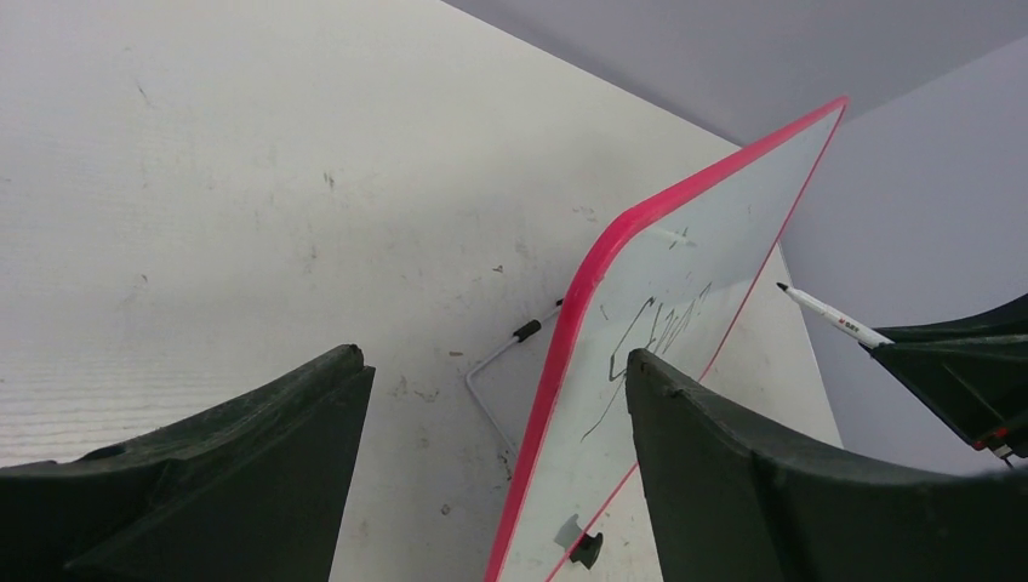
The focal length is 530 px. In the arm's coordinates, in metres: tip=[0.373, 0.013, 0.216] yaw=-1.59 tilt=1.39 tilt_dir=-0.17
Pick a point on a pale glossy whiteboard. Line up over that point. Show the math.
Pale glossy whiteboard: at (640, 284)
Going straight down, the gripper lands at: (266, 447)
Error right in the picture ≈ 0.043 m
Error up in the picture ≈ 0.030 m
Picture right, in the arm's axes = (cos(yaw), sin(yaw)) = (cos(-1.59), sin(-1.59)) = (-0.019, -1.000)
Picture up, in the arm's axes = (-sin(yaw), cos(yaw)) = (1.000, -0.019)
Move = error right · picture right + error up · picture up = 0.043 · (-0.019, -1.000) + 0.030 · (1.000, -0.019) = (0.029, -0.044) m
Goal = tip + move = (0.373, 0.013) + (0.029, -0.044) = (0.402, -0.031) m
Distance to move = √(0.029² + (-0.044)²) = 0.053 m
Lined up before the move (within 0.02 m)? 0.053 ≥ 0.02, so no
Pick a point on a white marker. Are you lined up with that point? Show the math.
White marker: at (855, 327)
Going straight down, the gripper lands at: (266, 447)
Error right in the picture ≈ 0.275 m
Error up in the picture ≈ 0.079 m
Picture right, in the arm's axes = (cos(yaw), sin(yaw)) = (cos(-1.59), sin(-1.59)) = (-0.019, -1.000)
Picture up, in the arm's axes = (-sin(yaw), cos(yaw)) = (1.000, -0.019)
Move = error right · picture right + error up · picture up = 0.275 · (-0.019, -1.000) + 0.079 · (1.000, -0.019) = (0.074, -0.277) m
Goal = tip + move = (0.373, 0.013) + (0.074, -0.277) = (0.447, -0.264) m
Distance to move = √(0.074² + (-0.277)²) = 0.287 m
Lined up (within 0.02 m)? 0.287 ≥ 0.02, so no
